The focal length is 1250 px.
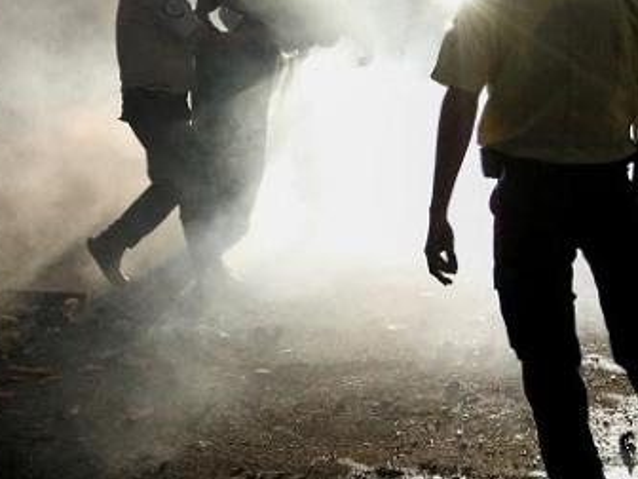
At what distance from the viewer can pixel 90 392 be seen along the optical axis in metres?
4.93

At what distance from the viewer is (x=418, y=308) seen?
609 cm

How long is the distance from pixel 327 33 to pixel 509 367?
3058 mm

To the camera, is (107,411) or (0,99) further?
(0,99)

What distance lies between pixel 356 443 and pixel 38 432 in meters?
1.15

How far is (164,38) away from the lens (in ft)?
20.4

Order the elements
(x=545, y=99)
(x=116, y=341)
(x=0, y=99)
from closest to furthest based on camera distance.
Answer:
1. (x=545, y=99)
2. (x=116, y=341)
3. (x=0, y=99)

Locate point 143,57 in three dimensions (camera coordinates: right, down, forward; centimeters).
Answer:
(-88, -91, 625)

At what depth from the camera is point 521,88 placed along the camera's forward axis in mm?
3417

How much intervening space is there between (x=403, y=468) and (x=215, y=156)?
2.99m

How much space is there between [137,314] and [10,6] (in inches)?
509

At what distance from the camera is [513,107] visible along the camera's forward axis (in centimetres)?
343

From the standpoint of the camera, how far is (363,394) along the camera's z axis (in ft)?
15.8

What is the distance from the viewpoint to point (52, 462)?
4.17 m

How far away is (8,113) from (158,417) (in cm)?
949

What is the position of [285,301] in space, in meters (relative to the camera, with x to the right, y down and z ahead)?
(-0.17, 0.31, 6.31)

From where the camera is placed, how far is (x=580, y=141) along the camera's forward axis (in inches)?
133

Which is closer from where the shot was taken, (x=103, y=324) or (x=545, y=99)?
(x=545, y=99)

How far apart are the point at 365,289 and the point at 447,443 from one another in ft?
7.50

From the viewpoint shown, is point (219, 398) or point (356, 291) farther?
point (356, 291)

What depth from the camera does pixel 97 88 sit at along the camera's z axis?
50.7 feet

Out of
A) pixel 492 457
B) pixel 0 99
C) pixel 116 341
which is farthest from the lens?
pixel 0 99

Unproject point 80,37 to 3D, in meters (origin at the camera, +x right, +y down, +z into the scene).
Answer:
(-3.40, -2.88, 17.74)
